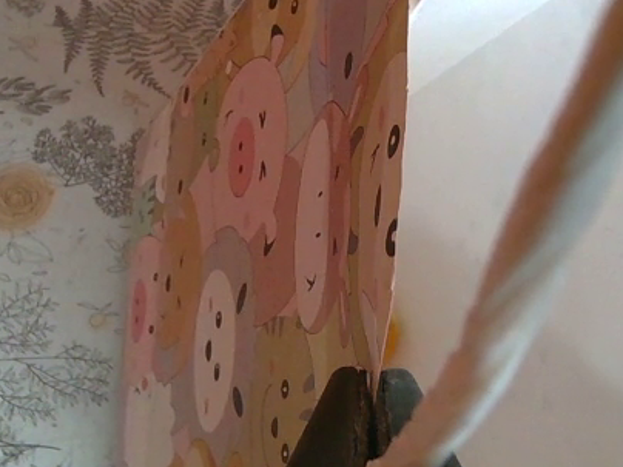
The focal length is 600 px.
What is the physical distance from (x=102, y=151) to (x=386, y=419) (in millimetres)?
347

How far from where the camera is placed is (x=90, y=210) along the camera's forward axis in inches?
14.73

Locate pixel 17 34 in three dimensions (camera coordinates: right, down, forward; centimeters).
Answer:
(-18.8, -12.8, 39.0)

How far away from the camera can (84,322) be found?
0.359 meters

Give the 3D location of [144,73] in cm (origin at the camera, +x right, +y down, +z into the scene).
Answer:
(-11.1, -10.7, 40.2)

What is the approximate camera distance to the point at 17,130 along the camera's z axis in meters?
0.376

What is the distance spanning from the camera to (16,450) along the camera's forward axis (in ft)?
1.108

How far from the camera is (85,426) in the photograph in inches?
13.66

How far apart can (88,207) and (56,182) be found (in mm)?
24

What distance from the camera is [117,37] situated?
40.4cm

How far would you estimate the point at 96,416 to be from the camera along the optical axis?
349mm

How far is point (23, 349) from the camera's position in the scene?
0.349 meters

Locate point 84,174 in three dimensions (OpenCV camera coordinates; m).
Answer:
(-0.139, -0.037, 0.379)

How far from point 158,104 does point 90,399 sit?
0.185 metres

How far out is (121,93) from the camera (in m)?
0.396

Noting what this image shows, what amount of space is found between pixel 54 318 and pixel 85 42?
0.179 metres
